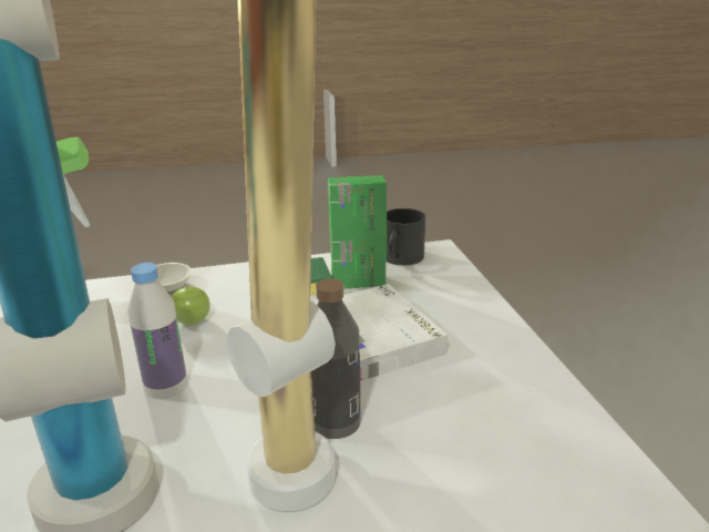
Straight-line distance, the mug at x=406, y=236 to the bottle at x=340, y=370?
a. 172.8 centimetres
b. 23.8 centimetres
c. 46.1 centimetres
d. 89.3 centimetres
c.
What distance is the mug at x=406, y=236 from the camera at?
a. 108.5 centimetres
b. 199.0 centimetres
a.
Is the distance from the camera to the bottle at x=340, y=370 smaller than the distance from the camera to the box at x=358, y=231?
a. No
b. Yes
b.
